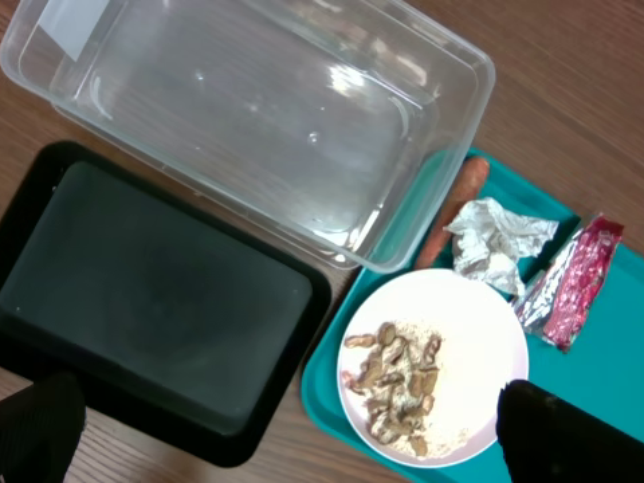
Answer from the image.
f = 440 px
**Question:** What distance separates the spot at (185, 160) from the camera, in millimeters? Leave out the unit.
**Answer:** 387

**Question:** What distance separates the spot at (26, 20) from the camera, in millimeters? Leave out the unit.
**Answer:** 278

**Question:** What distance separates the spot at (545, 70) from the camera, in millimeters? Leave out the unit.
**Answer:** 460

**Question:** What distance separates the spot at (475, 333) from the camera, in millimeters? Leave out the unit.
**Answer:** 428

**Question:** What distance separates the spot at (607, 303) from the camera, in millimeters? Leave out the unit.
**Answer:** 469

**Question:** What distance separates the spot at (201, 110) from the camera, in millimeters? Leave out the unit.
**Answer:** 390

